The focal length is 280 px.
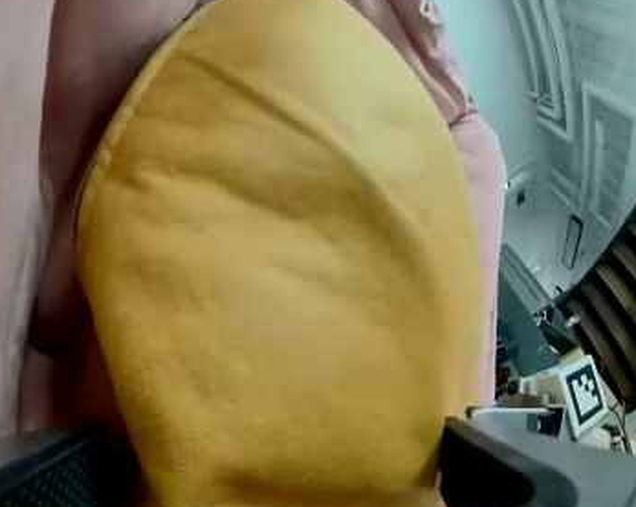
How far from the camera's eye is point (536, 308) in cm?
139.2

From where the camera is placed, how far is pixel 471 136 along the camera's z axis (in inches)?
16.54

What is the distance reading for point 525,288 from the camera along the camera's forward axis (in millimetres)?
1489

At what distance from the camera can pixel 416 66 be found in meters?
0.287

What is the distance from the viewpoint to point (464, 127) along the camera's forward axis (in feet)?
1.381

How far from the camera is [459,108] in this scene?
389 mm

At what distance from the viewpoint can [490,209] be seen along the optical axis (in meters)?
0.401

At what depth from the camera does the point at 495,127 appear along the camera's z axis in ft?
8.045

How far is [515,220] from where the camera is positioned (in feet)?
11.214
